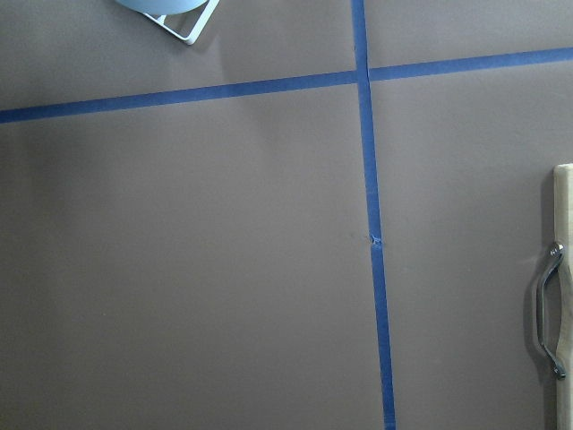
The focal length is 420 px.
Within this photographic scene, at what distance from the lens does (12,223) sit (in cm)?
34.6

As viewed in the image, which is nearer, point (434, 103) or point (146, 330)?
point (434, 103)

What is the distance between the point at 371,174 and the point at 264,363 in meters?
0.184

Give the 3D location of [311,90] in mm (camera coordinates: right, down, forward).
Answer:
(19, -100, 329)

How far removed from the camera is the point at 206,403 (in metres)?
0.364

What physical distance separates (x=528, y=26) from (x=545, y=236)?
16.6 centimetres

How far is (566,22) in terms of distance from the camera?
1.050ft

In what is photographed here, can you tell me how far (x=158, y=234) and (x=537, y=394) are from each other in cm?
35.3

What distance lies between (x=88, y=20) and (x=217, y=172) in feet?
0.506

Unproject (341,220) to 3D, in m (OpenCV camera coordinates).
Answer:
(0.045, 0.003, 0.342)

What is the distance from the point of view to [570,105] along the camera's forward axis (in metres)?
0.328

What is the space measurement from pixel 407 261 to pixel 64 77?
314 mm

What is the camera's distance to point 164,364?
36.0 cm

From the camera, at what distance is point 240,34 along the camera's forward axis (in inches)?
12.77

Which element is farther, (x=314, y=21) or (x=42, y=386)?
(x=42, y=386)

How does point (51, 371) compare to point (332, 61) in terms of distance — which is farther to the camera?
point (51, 371)

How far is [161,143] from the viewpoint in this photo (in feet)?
1.103

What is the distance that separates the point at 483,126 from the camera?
33.1cm

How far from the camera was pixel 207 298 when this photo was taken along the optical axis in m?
0.352

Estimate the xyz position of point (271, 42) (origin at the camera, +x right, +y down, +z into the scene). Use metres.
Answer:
(-0.012, -0.136, 0.325)

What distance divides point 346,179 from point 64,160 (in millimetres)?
230
